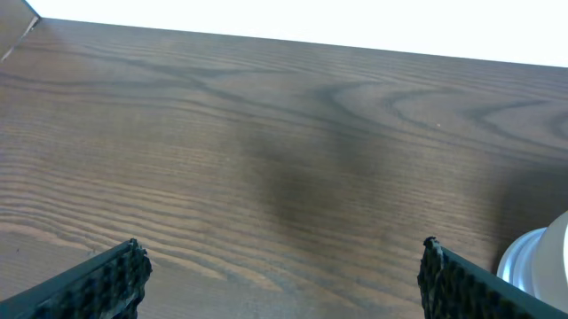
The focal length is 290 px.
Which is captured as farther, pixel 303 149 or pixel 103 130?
pixel 103 130

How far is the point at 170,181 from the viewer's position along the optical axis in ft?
1.136

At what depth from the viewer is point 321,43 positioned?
0.438m

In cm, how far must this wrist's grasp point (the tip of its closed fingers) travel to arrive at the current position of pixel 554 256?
21.3

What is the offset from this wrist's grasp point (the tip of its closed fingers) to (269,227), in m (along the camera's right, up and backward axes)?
(-0.017, -0.040, -0.220)

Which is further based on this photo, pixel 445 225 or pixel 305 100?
pixel 305 100

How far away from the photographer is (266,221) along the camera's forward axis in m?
0.318

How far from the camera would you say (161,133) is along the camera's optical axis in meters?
0.378

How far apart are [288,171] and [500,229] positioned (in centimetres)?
23.6

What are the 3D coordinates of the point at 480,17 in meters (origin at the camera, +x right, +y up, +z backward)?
(0.245, 0.180, -0.359)

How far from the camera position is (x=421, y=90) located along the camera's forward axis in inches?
15.31

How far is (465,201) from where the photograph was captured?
1.041 ft

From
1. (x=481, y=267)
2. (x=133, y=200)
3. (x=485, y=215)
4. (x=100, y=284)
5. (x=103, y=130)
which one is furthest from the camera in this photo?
(x=103, y=130)

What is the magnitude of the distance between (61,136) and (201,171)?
0.209 metres

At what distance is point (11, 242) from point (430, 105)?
530 millimetres

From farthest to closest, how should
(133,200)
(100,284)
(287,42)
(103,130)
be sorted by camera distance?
(287,42) > (103,130) > (133,200) > (100,284)

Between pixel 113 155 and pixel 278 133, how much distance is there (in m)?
0.213

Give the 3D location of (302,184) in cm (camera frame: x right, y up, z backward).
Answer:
(1.9, -2.9, -33.6)

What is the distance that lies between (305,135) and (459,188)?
0.188 metres

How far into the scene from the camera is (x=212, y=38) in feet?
1.494

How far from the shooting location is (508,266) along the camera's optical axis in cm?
27.3

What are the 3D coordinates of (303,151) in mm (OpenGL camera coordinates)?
(22, 10, -355)

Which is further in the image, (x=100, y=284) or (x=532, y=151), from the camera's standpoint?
(x=532, y=151)

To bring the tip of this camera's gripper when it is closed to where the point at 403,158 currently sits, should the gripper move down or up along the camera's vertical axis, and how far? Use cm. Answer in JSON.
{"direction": "up", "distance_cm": 3.6}

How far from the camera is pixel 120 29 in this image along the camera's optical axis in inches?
18.81

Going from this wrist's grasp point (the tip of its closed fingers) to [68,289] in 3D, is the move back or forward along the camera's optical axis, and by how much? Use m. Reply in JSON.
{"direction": "back", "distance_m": 0.031}

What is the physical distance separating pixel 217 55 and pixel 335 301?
0.371 meters
